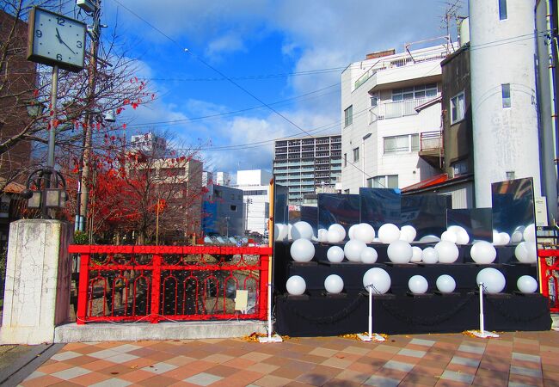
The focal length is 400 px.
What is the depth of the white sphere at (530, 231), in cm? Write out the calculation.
Endpoints: (530, 224), (529, 241)
Actual size ≈ 35.0 cm
Size in pixels = √((530 − 529)² + (241 − 224)²) = 17 px
Distance from the camera = focal length × actual size ÷ size in pixels = 400 × 35.0 ÷ 17 = 823.5 cm
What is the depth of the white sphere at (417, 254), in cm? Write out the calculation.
Endpoints: (416, 246), (416, 263)
Actual size ≈ 33.0 cm
Size in pixels = 263 − 246 = 17 px
Distance from the camera = focal length × actual size ÷ size in pixels = 400 × 33.0 ÷ 17 = 776.5 cm
